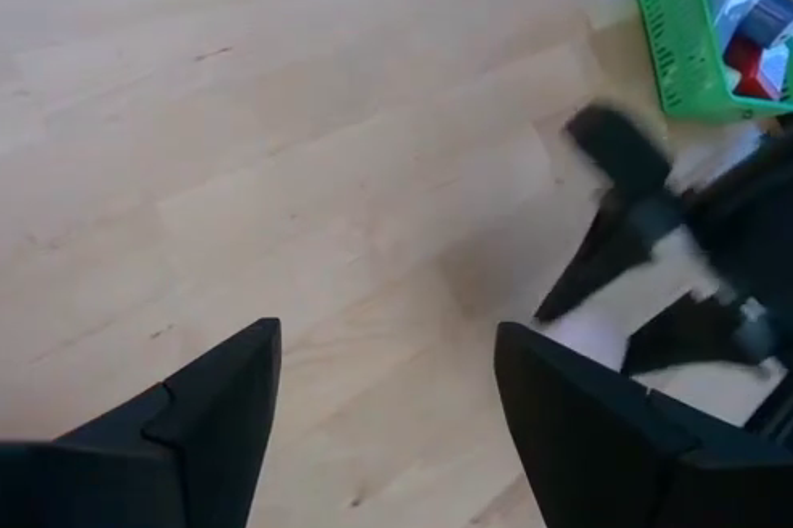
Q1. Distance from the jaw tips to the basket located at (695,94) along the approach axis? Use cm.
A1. approx. 33.2 centimetres

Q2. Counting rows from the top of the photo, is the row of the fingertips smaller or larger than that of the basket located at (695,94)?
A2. larger

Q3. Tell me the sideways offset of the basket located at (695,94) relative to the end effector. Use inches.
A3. right by 10.7 inches

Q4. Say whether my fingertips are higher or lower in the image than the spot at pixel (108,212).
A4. lower

